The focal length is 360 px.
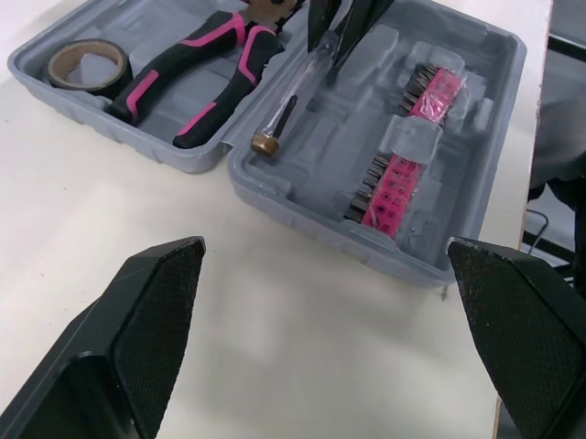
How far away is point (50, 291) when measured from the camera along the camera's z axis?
0.485ft

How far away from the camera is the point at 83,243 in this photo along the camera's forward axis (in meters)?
0.158

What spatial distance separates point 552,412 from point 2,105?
25.6cm

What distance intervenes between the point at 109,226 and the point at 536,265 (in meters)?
0.162

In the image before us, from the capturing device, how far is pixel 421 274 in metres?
0.148

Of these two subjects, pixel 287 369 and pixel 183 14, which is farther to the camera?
pixel 183 14

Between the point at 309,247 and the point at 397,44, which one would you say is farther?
the point at 397,44

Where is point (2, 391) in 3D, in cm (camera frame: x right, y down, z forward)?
(-10.6, 6.3, 12.9)

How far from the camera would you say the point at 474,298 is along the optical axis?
8.9 cm

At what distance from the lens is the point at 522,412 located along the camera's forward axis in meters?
0.069

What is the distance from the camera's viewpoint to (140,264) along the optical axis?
0.074m

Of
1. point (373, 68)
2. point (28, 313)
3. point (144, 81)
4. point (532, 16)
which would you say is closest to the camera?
point (28, 313)

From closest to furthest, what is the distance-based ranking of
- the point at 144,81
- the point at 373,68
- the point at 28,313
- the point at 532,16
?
the point at 28,313 → the point at 144,81 → the point at 373,68 → the point at 532,16

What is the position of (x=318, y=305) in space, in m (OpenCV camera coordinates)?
(0.010, 0.038, 0.157)

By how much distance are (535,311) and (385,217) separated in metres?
0.101

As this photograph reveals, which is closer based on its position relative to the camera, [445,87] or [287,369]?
[287,369]

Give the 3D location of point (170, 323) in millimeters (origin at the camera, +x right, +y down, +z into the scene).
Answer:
(-26, 22, 76)

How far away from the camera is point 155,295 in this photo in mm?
69

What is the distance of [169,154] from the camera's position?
0.168 metres

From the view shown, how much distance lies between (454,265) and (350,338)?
0.067m

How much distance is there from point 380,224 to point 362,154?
4.5 centimetres

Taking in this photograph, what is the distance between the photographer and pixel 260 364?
0.469ft

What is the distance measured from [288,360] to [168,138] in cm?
12.4
